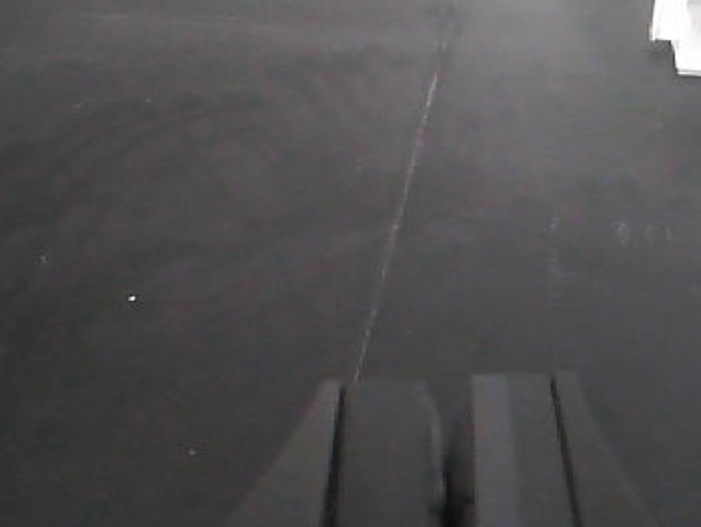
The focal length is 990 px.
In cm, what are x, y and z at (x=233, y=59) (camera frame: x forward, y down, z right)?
(56.9, -11.7, -6.7)

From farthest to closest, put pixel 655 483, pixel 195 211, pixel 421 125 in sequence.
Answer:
pixel 421 125 > pixel 195 211 > pixel 655 483

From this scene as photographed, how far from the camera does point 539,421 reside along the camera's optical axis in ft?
0.33

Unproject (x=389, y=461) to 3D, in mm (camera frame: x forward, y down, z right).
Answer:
(95, 19, 4)

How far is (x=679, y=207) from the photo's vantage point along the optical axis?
1.416ft

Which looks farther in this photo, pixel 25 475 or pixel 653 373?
pixel 653 373

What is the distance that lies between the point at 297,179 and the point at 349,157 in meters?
0.03

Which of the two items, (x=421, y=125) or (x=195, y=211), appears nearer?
(x=195, y=211)

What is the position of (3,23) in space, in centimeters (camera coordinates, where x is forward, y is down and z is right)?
(61.7, -14.6, -20.9)

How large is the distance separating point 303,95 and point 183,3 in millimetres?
157

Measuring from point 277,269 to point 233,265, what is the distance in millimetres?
18

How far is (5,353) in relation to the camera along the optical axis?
0.37 metres

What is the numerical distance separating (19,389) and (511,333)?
6.80 inches

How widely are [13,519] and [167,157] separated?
0.21 m

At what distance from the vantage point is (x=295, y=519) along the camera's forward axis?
87mm

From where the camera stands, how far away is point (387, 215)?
17.04 inches

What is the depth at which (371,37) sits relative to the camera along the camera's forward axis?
1.949ft

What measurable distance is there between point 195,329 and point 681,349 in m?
0.18

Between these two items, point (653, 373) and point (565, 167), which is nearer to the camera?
point (653, 373)

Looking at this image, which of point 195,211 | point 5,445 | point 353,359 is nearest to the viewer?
point 5,445

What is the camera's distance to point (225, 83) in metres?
0.54

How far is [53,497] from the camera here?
31.4cm

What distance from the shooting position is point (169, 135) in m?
0.50
